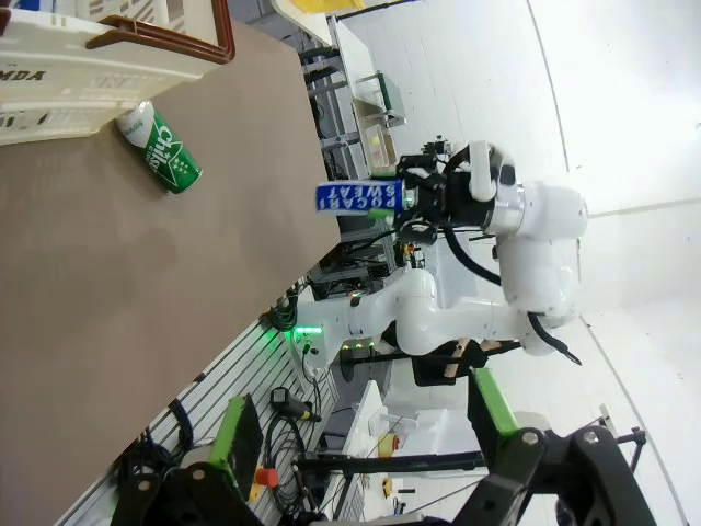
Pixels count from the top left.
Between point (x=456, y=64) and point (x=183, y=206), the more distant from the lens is point (x=456, y=64).
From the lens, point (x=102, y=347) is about 0.39 m away.
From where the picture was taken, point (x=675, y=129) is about 2.86 m away.
